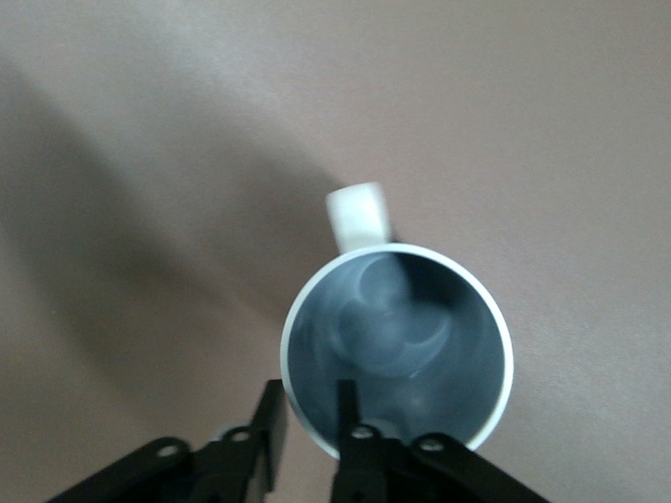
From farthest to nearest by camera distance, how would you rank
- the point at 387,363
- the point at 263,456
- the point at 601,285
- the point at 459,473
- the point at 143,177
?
1. the point at 143,177
2. the point at 601,285
3. the point at 387,363
4. the point at 263,456
5. the point at 459,473

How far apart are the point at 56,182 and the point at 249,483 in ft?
0.794

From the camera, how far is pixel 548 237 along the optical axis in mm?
227

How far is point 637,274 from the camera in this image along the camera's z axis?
224mm

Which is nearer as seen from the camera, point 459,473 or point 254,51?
point 459,473

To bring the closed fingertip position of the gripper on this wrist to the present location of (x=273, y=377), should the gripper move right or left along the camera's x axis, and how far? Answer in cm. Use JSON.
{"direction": "left", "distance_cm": 2.8}

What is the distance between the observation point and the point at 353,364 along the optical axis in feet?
0.655

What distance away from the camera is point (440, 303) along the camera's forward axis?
196 millimetres

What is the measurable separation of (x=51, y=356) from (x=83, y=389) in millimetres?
29

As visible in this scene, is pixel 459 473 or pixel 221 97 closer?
pixel 459 473

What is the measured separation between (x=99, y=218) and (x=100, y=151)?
0.135 ft

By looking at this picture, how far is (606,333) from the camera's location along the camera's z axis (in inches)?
8.92

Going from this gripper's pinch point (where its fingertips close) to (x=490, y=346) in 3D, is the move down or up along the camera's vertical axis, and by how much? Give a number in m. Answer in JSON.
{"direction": "up", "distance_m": 0.022}

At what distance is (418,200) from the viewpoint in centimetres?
23.1

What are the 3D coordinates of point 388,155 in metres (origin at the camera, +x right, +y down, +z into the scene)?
(0.029, -0.056, 0.232)

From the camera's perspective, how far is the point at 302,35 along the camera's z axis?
23.4 centimetres

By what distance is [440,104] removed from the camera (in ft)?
0.750

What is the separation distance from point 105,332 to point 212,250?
8.7cm

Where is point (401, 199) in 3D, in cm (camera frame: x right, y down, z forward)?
(3.6, -3.1, 23.2)

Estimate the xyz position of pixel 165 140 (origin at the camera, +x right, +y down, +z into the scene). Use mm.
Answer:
(-105, -68, 244)

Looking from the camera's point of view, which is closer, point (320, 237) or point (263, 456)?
point (263, 456)

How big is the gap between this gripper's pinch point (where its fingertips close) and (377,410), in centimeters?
3.4

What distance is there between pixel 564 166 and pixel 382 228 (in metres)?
0.112

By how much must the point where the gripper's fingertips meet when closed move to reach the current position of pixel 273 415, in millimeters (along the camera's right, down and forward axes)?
(-11, -6, -30)

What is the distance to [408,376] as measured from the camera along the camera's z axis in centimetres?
19.4

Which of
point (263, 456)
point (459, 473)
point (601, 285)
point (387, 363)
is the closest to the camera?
point (459, 473)

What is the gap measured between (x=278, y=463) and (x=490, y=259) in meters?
0.157
